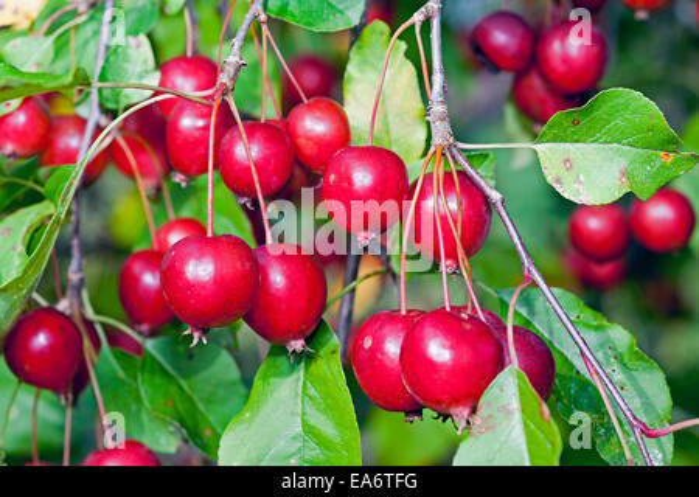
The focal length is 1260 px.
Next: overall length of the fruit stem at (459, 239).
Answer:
3.4 cm
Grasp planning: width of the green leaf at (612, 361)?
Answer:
2.3 cm
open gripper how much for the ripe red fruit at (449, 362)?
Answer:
2.3 cm
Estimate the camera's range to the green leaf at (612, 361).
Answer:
28.7 cm
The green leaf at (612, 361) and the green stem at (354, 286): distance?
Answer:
6.6 cm
